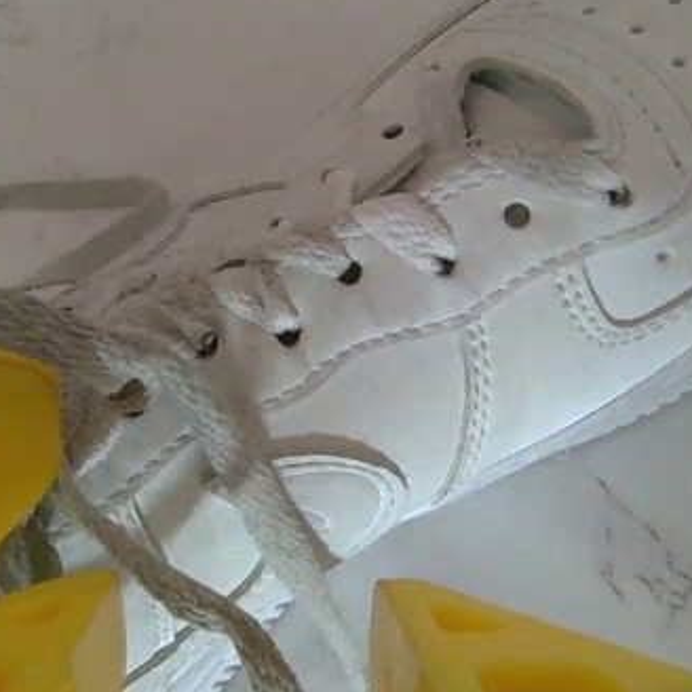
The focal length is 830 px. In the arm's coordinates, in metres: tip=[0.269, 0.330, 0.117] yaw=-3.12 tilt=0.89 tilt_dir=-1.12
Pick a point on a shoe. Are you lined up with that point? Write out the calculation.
Shoe: pixel (604, 180)
Spot straight below the gripper: (473, 613)
Offset right in the picture ≈ 0.042 m
Offset up in the picture ≈ 0.058 m
Picture right, in the arm's axes = (cos(yaw), sin(yaw)) = (cos(-3.12), sin(-3.12)) = (-1.000, -0.022)
Picture up, in the arm's axes = (-sin(yaw), cos(yaw)) = (0.022, -1.000)
Move = offset right × picture right + offset up × picture up = 0.042 × (-1.000, -0.022) + 0.058 × (0.022, -1.000) = (-0.041, -0.059) m
Goal = tip + move = (0.269, 0.330) + (-0.041, -0.059) = (0.228, 0.271) m
Length of the move = √((-0.041)² + (-0.059)²) = 0.072 m
Lined up (within 0.02 m)? 0.072 ≥ 0.02, so no
